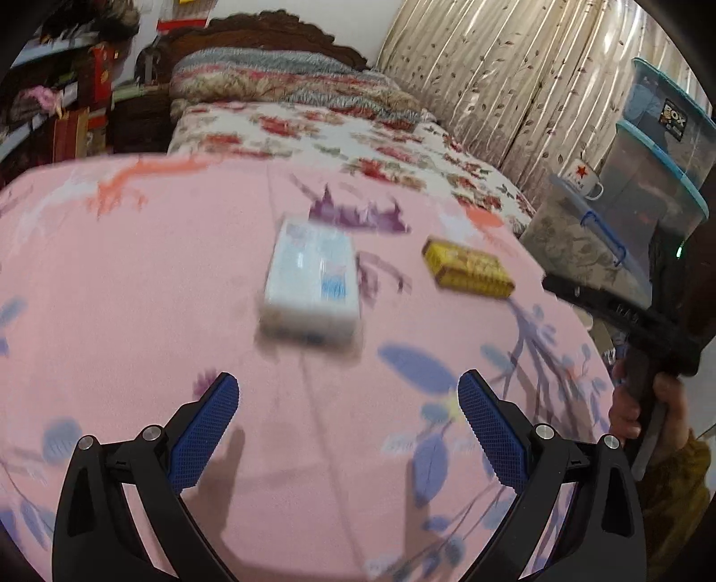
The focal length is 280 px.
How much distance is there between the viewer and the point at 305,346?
0.19 metres

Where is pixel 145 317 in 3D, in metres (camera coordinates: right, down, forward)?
(-0.144, 0.012, 0.153)

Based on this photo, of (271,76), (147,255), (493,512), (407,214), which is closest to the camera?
(493,512)

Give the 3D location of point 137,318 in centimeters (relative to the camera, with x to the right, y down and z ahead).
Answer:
(-14.9, 1.3, 14.9)

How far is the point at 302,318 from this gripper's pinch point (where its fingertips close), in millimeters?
53

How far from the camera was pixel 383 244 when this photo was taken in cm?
30.9

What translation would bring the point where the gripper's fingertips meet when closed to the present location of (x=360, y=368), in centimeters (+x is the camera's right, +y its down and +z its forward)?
(0.7, 1.3, 5.9)

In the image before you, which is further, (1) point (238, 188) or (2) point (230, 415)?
(1) point (238, 188)

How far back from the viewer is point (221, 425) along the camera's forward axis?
92 mm

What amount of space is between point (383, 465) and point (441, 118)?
1.93m

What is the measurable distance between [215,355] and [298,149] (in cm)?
64.3

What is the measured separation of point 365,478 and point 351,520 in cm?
2.9

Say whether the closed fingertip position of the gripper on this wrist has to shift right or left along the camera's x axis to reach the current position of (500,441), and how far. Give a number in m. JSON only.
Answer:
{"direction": "right", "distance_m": 0.050}

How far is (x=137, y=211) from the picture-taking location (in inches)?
8.50

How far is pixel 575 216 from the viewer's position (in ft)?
1.68

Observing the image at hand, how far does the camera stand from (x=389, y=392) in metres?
0.18

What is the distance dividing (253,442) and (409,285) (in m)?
0.20

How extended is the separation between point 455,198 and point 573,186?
36.5cm

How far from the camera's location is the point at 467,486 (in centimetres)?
15.0

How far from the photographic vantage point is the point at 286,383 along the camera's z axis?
0.16 metres

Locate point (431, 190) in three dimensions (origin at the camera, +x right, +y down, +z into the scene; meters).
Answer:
(0.230, -0.315, 0.717)

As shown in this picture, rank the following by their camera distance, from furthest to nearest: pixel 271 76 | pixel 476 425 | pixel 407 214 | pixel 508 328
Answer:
pixel 271 76
pixel 407 214
pixel 508 328
pixel 476 425

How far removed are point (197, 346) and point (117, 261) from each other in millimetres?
119

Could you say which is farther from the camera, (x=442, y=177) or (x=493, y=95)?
(x=493, y=95)

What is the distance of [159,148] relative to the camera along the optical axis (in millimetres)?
1180

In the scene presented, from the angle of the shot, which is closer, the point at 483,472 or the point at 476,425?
the point at 476,425

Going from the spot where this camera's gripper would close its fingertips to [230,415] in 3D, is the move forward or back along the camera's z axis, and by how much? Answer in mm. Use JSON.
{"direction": "back", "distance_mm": 29}
